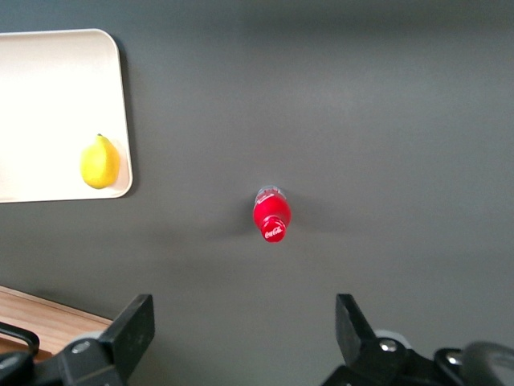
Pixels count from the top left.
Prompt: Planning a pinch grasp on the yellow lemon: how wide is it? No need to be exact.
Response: 6 cm

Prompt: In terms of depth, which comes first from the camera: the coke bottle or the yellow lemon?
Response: the coke bottle

